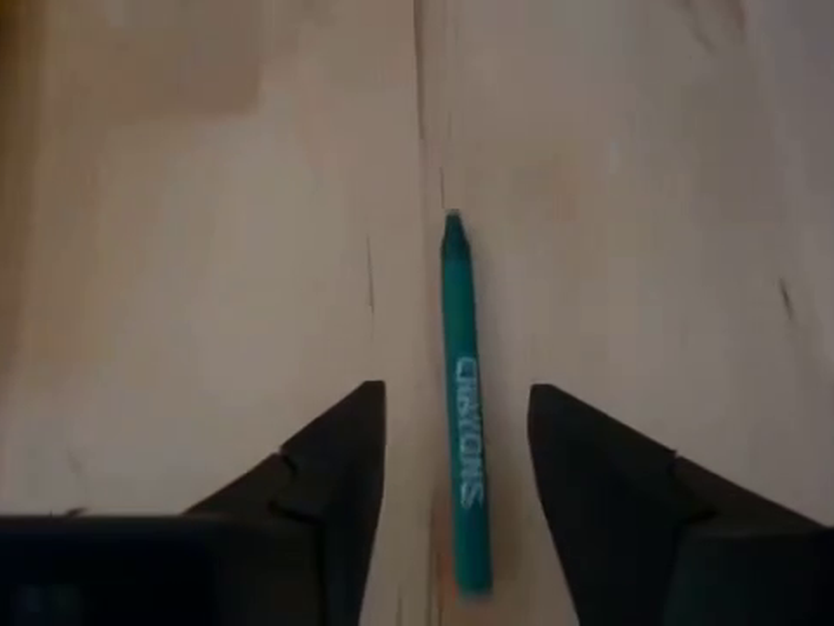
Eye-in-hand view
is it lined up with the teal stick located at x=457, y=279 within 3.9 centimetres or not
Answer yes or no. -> Yes.
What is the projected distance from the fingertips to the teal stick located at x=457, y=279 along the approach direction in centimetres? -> 3.8
